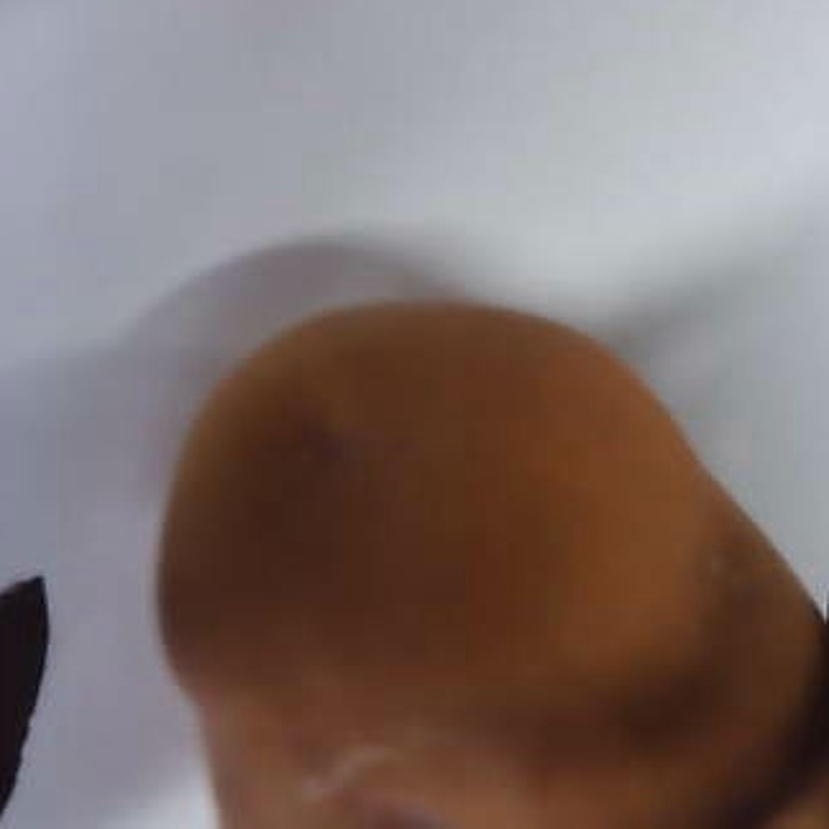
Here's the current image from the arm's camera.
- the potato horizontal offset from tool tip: right 0.4 cm
